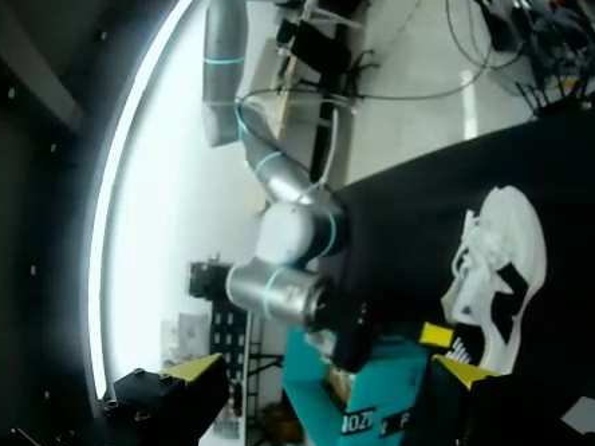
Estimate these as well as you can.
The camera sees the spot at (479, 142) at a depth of 0.42 meters.
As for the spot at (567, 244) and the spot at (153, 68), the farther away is the spot at (153, 68).
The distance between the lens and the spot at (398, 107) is 2.06 meters.
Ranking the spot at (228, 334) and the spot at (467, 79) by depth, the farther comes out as the spot at (228, 334).
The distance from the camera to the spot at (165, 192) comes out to 2.97 meters.
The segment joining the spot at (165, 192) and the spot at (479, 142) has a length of 3.14 meters.
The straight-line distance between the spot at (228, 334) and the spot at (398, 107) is 2.71 meters.
